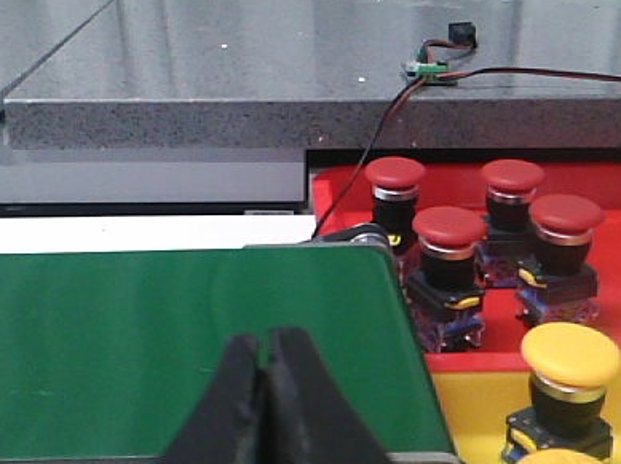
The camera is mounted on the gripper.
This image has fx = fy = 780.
Prompt: Out of the spot at pixel 438,110 and the green belt located at 63,348, which is closer in?
[A] the green belt located at 63,348 [B] the spot at pixel 438,110
Response: [A]

Prompt: I'm wondering how far the green belt located at 63,348 is from the spot at pixel 406,370.
[A] 14.4cm [B] 31.4cm
Response: [A]

Prompt: Any idea how far the spot at pixel 494,356 is from the spot at pixel 583,290?
[A] 8.7cm [B] 5.4cm
Response: [A]

